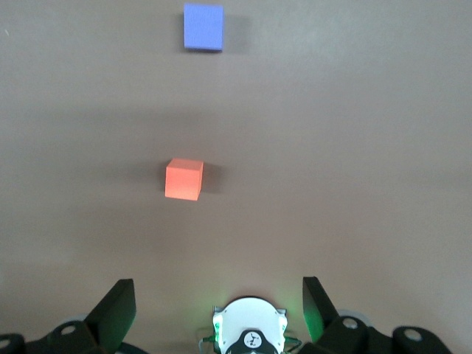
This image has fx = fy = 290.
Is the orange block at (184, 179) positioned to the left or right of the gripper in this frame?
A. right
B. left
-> B
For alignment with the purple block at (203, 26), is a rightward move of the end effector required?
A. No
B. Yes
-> A
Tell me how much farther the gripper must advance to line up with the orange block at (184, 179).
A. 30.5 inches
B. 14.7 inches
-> B
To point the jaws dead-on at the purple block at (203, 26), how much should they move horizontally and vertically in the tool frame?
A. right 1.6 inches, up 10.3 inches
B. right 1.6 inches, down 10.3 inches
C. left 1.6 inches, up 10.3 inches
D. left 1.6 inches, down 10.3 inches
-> C
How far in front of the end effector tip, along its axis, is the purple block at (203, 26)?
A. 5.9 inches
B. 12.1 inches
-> B
